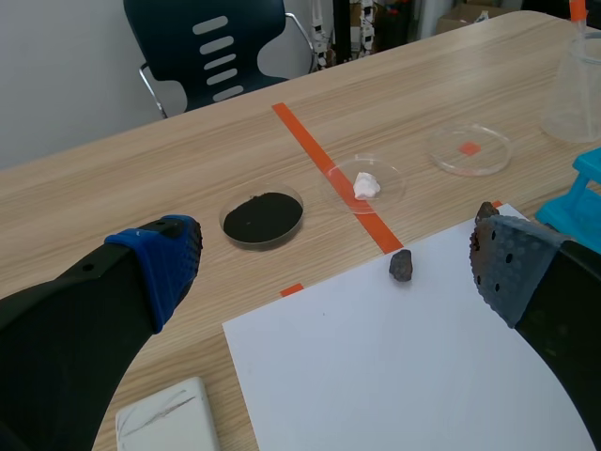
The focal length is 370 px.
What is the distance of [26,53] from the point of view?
0.85 m

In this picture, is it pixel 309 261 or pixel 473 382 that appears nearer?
pixel 473 382

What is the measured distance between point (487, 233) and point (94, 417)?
0.349 feet

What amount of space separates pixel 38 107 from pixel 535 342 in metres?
1.13

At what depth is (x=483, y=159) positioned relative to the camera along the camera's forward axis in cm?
41.3

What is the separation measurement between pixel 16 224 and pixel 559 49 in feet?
2.65

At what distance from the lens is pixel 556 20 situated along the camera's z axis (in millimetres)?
652

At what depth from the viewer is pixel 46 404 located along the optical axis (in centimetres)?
6.5

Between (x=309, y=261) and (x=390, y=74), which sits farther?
(x=390, y=74)

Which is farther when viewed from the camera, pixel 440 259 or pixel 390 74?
pixel 390 74

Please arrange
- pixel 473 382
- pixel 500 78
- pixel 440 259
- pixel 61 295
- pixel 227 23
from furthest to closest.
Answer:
1. pixel 227 23
2. pixel 500 78
3. pixel 440 259
4. pixel 473 382
5. pixel 61 295

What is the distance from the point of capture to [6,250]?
1.318 feet

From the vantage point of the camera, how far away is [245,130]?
51.4cm

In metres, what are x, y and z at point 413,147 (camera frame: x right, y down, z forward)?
(0.133, -0.102, 0.445)

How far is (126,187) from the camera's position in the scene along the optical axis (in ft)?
1.50

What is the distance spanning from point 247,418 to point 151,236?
0.21 meters

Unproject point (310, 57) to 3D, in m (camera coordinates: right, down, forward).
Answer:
(0.035, -0.897, 1.887)

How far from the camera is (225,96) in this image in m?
1.21

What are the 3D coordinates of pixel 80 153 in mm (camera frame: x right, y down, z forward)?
(-319, -112, 522)

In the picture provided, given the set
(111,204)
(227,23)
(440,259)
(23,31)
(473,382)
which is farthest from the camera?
(227,23)

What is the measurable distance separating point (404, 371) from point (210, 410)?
0.459 feet

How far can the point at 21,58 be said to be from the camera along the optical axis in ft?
2.78

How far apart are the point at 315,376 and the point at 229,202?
220 millimetres
